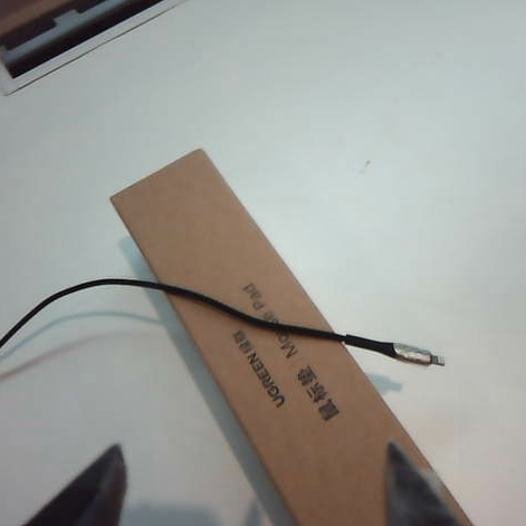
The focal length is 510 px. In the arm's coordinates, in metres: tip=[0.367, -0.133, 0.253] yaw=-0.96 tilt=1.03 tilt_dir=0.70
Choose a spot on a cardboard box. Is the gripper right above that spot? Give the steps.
Cardboard box: pixel (318, 424)
Where the gripper would land: (324, 514)
Error right in the picture: about -0.002 m
Error up in the picture: about 0.039 m
Picture right, in the arm's axes = (cos(yaw), sin(yaw)) = (cos(-0.96), sin(-0.96)) = (0.574, -0.819)
Picture up, in the arm's axes = (-sin(yaw), cos(yaw)) = (0.819, 0.574)
Move = error right * picture right + error up * picture up = -0.002 * (0.574, -0.819) + 0.039 * (0.819, 0.574) = (0.031, 0.024) m
Target = tip + move = (0.367, -0.133) + (0.031, 0.024) = (0.398, -0.109) m
Distance to move = sqrt(0.031^2 + 0.024^2) = 0.039 m
Lined up (within 0.02 m)? 0.039 >= 0.02, so no
